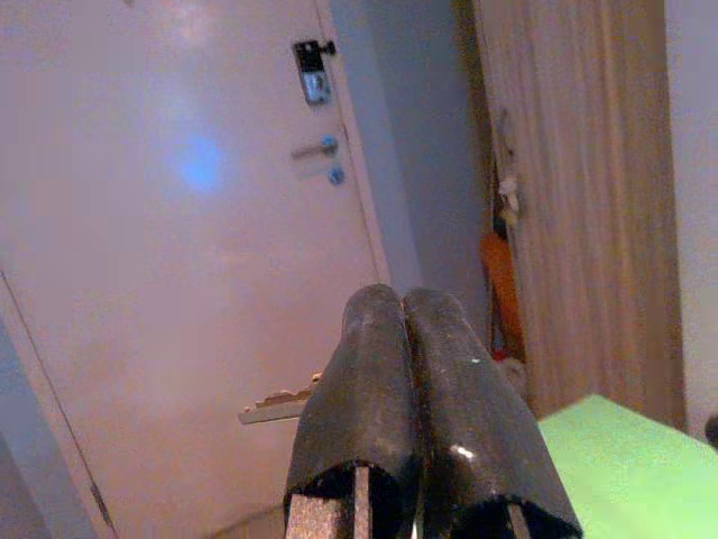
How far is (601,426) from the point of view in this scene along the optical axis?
614mm

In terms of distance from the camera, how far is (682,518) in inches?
18.10

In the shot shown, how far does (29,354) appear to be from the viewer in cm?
97.4

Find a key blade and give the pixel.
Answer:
[282,401]

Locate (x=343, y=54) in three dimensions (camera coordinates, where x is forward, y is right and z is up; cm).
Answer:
(110.7, -4.6, 52.3)

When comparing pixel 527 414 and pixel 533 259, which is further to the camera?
pixel 533 259

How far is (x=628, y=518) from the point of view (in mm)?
470

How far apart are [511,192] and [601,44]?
1.129 feet

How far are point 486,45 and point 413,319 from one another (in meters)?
1.01

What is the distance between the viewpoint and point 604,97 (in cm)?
71.3

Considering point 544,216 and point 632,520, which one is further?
point 544,216

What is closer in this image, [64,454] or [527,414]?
[527,414]

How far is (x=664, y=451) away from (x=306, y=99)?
0.97m

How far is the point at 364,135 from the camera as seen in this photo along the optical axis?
1.16 metres

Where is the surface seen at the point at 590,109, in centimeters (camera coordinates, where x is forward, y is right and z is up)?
(74.6, 37.5, 26.3)

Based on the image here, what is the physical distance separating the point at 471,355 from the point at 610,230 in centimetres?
83.0

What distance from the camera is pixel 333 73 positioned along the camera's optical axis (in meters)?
1.10

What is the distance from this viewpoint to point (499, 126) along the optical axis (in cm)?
97.0
